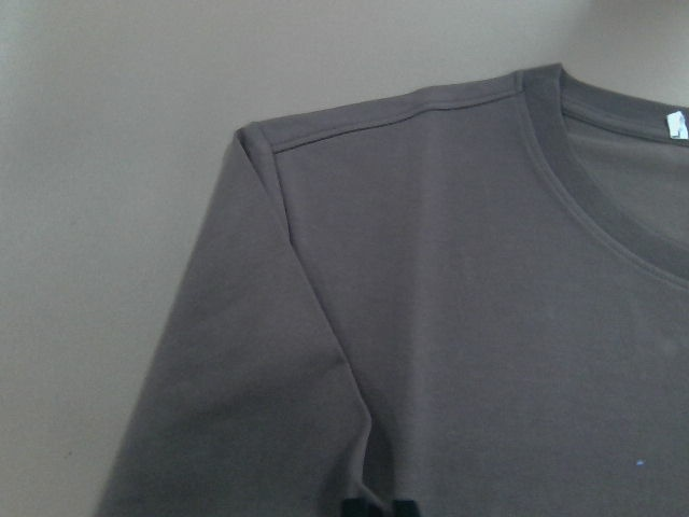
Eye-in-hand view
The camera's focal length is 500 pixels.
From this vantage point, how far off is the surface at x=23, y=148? 0.222 m
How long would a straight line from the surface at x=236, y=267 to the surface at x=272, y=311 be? 0.025 m
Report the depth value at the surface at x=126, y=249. 0.209 m
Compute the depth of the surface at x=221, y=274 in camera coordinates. 0.208 m
